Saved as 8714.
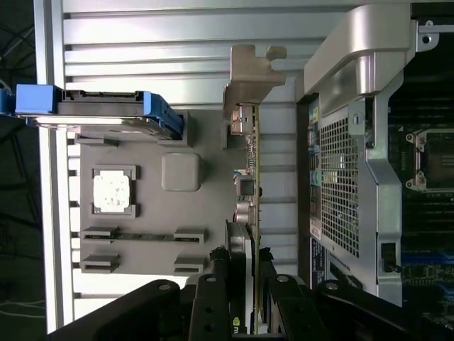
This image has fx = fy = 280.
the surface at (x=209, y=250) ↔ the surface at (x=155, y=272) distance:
7.5cm
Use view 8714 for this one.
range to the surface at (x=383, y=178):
18.7cm
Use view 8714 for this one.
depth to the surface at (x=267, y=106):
35.1cm
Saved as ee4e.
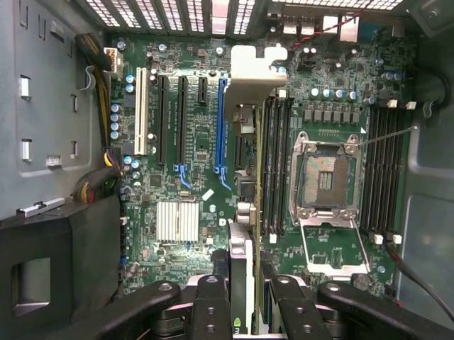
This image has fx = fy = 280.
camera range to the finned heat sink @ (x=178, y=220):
29.6cm
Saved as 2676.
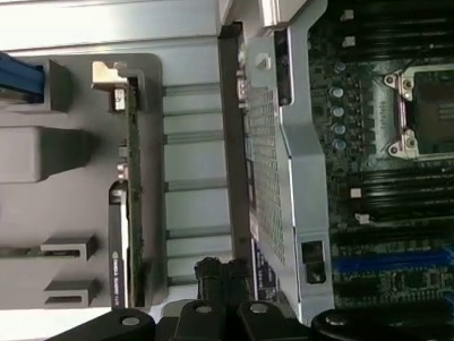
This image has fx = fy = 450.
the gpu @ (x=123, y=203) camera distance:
28.9cm
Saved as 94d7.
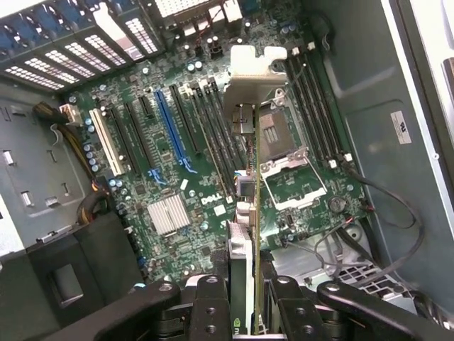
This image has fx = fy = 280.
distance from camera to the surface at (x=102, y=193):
30.7cm
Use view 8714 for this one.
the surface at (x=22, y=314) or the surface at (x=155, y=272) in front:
the surface at (x=155, y=272)
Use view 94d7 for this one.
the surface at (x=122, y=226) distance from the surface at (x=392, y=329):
33.9cm
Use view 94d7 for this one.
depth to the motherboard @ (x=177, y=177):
36.1cm
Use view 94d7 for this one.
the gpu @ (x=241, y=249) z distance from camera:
13.6cm
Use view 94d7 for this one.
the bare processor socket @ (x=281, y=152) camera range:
35.6cm
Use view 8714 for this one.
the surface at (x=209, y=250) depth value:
35.0cm
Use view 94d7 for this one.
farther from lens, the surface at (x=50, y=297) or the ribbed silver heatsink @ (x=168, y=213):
the ribbed silver heatsink @ (x=168, y=213)
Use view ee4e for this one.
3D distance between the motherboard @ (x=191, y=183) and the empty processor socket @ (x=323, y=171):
14.3cm
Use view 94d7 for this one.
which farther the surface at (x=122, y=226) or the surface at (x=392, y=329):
the surface at (x=122, y=226)
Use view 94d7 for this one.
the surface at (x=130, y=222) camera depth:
36.6cm
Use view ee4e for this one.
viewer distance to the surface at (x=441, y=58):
26.8cm
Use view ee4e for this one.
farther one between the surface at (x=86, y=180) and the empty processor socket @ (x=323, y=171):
the empty processor socket @ (x=323, y=171)
